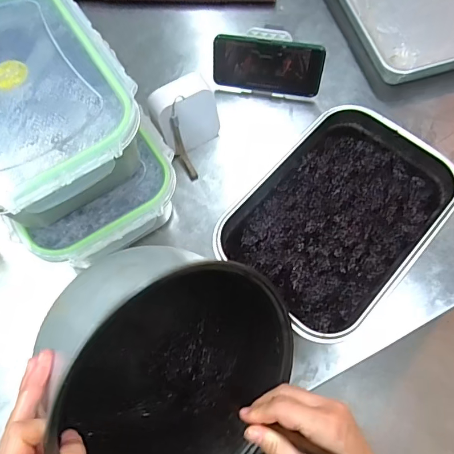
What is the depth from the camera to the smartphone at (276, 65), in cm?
61.4
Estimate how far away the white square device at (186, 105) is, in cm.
58.9
